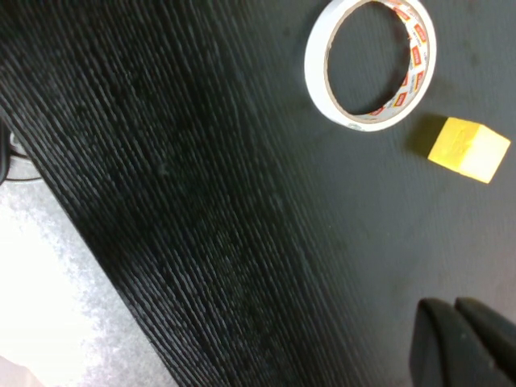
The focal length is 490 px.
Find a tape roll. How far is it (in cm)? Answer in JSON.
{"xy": [369, 120], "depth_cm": 36.9}
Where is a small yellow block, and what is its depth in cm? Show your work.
Position in the image: (468, 148)
Edges: (458, 172), (481, 124)
Apparent size = sqrt((481 - 458)^2 + (172 - 124)^2) = 53 px
Physical size ≈ 4.1 cm
Depth = focal length * physical size / apparent size = 490 * 4.1 / 53 = 37.9 cm
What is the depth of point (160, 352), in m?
0.371
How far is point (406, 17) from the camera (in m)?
0.368
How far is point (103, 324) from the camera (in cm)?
108.0
